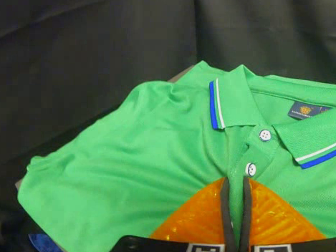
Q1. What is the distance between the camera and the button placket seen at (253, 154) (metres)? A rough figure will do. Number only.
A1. 0.18

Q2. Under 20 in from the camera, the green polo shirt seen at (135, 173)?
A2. Yes.

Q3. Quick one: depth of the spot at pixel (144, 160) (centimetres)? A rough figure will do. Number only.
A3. 21

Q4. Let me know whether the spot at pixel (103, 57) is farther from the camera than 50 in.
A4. No.

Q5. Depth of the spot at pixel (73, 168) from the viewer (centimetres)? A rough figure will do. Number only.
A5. 21

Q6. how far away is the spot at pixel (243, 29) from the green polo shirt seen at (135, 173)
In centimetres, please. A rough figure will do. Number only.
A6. 71

